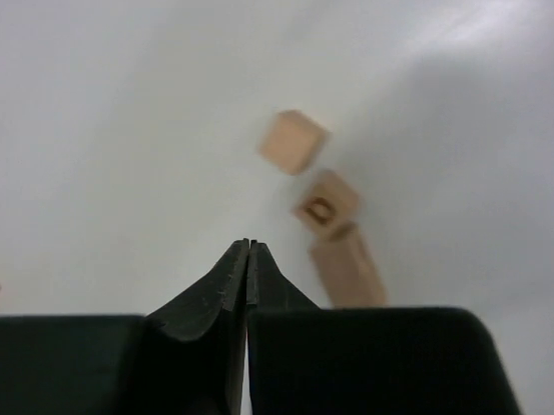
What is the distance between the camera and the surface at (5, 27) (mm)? The surface at (5, 27) has a depth from the camera of 344 mm.
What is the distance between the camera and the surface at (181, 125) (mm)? The depth of the surface at (181, 125) is 301 mm.
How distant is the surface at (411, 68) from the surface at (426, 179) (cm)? The real-world distance between the surface at (426, 179) and the surface at (411, 68) is approximately 6.7 cm.
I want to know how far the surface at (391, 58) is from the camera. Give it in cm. From the viewpoint of this photo, the surface at (391, 58) is 23.1 cm away.
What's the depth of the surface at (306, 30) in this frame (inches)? The surface at (306, 30) has a depth from the camera of 9.6 in.
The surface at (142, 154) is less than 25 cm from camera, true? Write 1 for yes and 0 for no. 0
